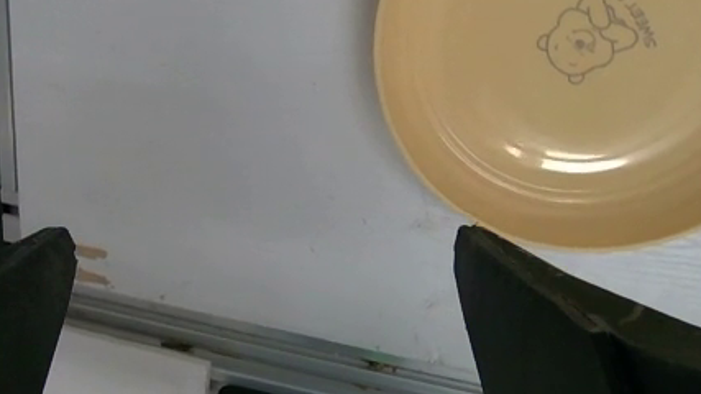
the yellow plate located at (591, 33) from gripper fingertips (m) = 0.223
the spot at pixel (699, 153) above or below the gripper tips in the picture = above
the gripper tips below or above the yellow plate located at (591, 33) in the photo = below
